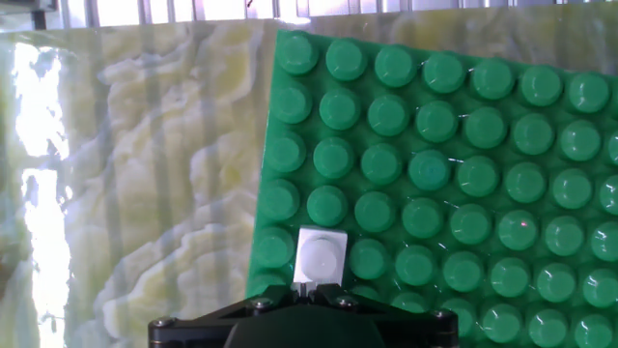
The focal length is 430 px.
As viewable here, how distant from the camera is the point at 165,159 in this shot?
13.38 inches

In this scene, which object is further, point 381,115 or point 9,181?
point 9,181

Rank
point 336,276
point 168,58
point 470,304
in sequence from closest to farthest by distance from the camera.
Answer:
1. point 336,276
2. point 470,304
3. point 168,58

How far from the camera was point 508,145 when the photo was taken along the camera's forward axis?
0.287m

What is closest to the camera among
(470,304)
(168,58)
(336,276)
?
(336,276)

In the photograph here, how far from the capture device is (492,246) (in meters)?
0.293

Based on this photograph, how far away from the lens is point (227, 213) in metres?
0.345

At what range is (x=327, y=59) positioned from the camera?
0.898ft

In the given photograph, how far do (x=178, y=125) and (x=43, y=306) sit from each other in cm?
17.9

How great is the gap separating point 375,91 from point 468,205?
96 mm

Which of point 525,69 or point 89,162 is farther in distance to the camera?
point 89,162

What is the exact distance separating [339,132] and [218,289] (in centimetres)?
16.4

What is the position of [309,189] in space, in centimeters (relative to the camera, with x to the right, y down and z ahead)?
(-0.2, 1.3, 28.7)

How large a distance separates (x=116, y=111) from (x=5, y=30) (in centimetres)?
10.2

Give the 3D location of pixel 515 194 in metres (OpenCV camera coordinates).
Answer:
(0.132, 0.016, 0.285)

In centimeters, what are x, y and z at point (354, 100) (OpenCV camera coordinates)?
(2.7, -4.4, 27.4)

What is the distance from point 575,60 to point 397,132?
0.578 ft

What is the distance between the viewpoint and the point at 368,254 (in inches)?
11.23

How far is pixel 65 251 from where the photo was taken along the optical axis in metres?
0.343

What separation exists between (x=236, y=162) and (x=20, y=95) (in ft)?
0.558

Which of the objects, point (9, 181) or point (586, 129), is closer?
point (586, 129)

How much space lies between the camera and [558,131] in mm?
286

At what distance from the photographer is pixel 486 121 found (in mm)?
279
